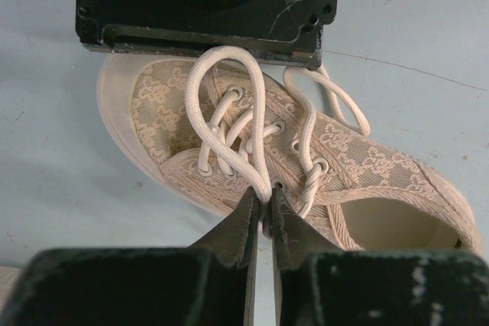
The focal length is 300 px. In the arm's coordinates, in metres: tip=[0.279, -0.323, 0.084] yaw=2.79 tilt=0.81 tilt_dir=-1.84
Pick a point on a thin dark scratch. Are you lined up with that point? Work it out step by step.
Thin dark scratch: pixel (367, 59)
Where the gripper would land if lowered vertically: (275, 173)
Offset right in the image ≈ 0.064 m
Offset up in the image ≈ 0.082 m
Image right, in the arm's axes = (cos(yaw), sin(yaw)) = (cos(2.79), sin(2.79)) = (-0.939, 0.344)
Image up, in the arm's axes = (-sin(yaw), cos(yaw)) = (-0.344, -0.939)
Move = offset right × image right + offset up × image up = 0.064 × (-0.939, 0.344) + 0.082 × (-0.344, -0.939) = (-0.088, -0.055) m
Goal = tip + move = (0.279, -0.323) + (-0.088, -0.055) = (0.191, -0.378) m
Distance to move = √((-0.088)² + (-0.055)²) = 0.104 m
Lined up (within 0.02 m)? 0.104 ≥ 0.02, so no
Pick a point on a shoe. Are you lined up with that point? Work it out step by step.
Shoe: pixel (367, 194)
Where the gripper would land if lowered vertically: (275, 173)
Offset right in the image ≈ 0.049 m
Offset up in the image ≈ 0.000 m
Image right, in the arm's axes = (cos(yaw), sin(yaw)) = (cos(2.79), sin(2.79)) = (-0.939, 0.344)
Image up, in the arm's axes = (-sin(yaw), cos(yaw)) = (-0.344, -0.939)
Move = offset right × image right + offset up × image up = 0.049 × (-0.939, 0.344) + 0.000 × (-0.344, -0.939) = (-0.046, 0.017) m
Goal = tip + move = (0.279, -0.323) + (-0.046, 0.017) = (0.233, -0.306) m
Distance to move = √((-0.046)² + 0.017²) = 0.049 m
Lined up (within 0.02 m)? 0.049 ≥ 0.02, so no
